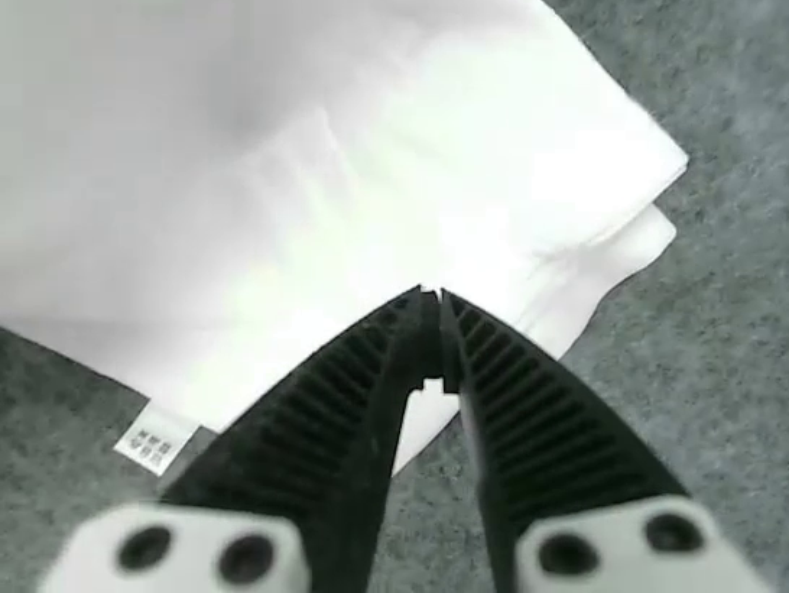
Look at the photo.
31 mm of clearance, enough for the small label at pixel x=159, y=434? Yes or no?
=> Yes
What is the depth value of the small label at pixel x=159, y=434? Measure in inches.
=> ~7.9 in
